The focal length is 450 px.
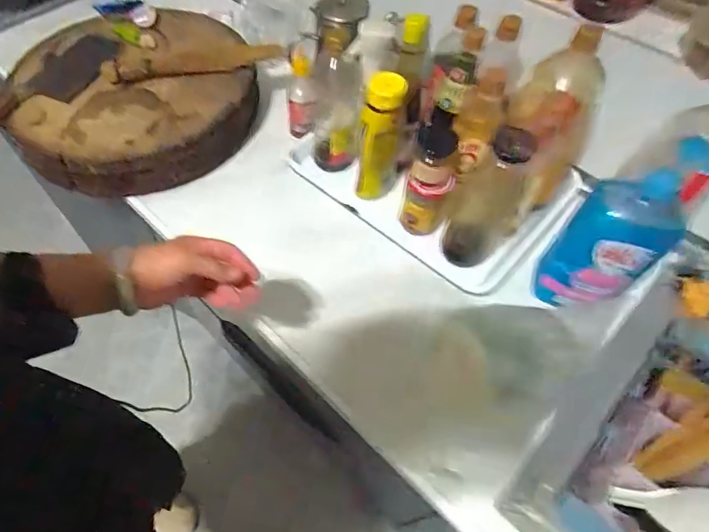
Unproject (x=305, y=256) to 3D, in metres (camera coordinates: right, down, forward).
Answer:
(-0.085, -0.017, 0.757)

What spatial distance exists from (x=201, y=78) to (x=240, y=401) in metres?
0.942

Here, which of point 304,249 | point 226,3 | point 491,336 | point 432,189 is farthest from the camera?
point 226,3

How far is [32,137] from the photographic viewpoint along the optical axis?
0.722 metres

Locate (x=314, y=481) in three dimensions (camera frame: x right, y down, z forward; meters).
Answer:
(-0.123, 0.640, 1.332)

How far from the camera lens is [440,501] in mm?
566

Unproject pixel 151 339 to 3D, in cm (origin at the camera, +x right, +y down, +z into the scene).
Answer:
(-68.4, 24.7, 145.5)

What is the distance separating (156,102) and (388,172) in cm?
46.3

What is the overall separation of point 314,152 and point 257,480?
999 millimetres

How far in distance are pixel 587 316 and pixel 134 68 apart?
86.9 cm

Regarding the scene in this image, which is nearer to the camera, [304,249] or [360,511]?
[304,249]

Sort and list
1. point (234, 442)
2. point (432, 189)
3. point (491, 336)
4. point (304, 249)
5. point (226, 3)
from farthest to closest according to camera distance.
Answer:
point (234, 442) > point (226, 3) > point (304, 249) > point (432, 189) > point (491, 336)

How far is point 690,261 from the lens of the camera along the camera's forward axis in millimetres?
752

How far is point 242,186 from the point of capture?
0.821m

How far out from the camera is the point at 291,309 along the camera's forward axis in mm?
687

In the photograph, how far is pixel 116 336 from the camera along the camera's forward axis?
142.1 centimetres

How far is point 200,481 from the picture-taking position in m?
1.299

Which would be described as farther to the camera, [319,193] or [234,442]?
[234,442]

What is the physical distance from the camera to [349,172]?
2.695ft

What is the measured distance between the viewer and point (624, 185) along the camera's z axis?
0.596 meters

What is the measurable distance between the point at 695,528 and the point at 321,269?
0.547m

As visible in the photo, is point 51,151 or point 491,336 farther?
point 51,151

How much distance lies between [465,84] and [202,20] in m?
0.626
